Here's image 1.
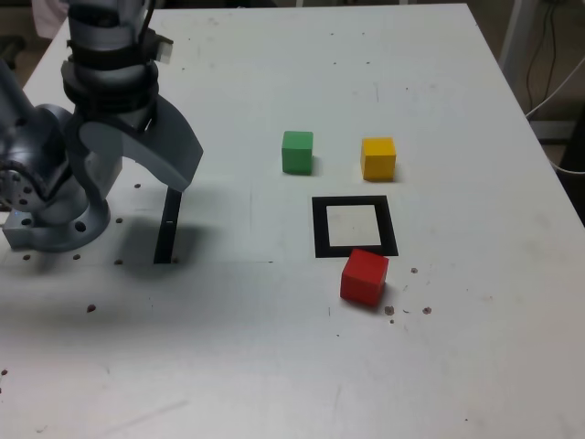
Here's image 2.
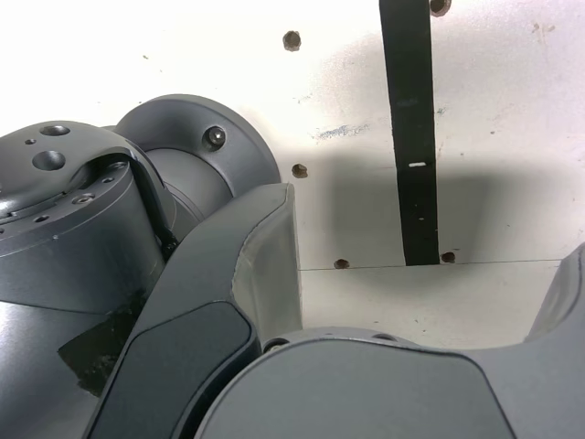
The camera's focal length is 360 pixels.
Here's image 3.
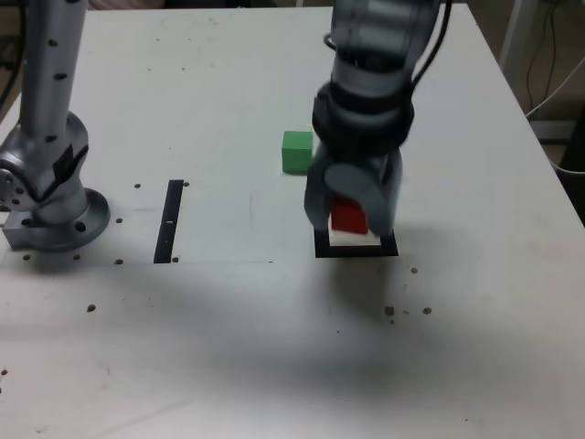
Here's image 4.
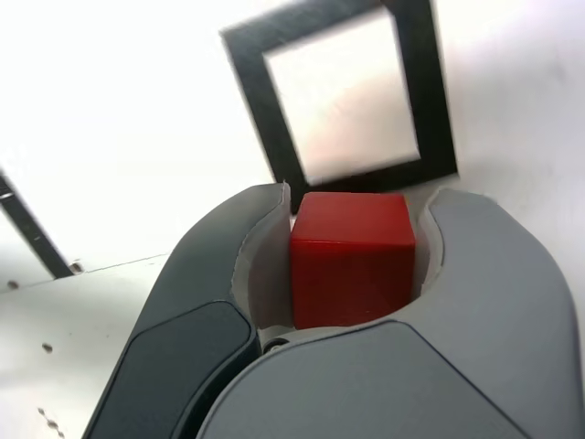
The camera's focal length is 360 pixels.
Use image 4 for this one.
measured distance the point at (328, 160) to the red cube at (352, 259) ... 3.7 inches.
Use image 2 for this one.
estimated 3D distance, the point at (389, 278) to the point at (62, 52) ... 9.1 inches.
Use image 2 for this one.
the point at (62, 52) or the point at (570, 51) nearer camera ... The point at (570, 51).
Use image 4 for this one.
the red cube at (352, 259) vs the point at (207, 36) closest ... The red cube at (352, 259).
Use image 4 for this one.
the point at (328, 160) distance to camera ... 7.7 inches.
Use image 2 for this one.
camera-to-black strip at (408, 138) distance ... 7.1 inches.
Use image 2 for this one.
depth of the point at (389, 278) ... 9.1 inches.
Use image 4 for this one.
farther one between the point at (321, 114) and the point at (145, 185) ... The point at (145, 185).
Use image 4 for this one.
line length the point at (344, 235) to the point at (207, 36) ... 5.0 inches.
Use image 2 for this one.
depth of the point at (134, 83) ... 7.5 inches.
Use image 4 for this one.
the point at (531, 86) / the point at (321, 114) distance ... 3.9 inches.
